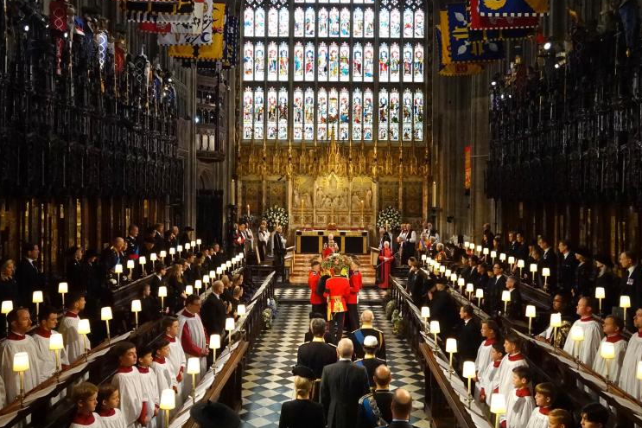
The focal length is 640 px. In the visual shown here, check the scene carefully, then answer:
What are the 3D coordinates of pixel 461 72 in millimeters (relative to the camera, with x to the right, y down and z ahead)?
(4733, -4763, 21390)

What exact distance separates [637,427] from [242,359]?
644cm

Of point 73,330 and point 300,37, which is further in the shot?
point 300,37

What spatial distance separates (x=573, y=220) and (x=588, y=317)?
911 centimetres

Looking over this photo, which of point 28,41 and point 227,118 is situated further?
point 227,118

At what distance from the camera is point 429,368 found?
10147 millimetres

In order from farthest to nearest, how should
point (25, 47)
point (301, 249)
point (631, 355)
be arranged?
point (301, 249) > point (25, 47) > point (631, 355)

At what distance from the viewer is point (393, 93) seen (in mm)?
34710

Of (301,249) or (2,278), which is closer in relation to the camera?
(2,278)

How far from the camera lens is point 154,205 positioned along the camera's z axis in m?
24.2

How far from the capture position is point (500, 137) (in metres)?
22.4

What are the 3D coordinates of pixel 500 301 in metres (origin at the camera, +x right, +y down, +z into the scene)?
(3.41, 1.65, 12.16)

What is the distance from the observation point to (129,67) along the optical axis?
18897 millimetres

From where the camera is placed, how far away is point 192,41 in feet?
59.9

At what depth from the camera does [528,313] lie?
32.1 ft

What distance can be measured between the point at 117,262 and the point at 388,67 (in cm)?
2369

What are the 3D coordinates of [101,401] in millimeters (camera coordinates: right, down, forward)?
(-1983, 1694, 5920)

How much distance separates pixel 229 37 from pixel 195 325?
1745cm

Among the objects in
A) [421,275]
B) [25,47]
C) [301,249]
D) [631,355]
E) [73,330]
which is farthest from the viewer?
[301,249]

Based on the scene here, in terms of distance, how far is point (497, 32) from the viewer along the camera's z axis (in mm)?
16485

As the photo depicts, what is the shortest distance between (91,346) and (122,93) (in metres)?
10.2

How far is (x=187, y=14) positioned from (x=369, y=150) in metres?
18.9

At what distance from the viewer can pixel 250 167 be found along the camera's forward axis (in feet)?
112
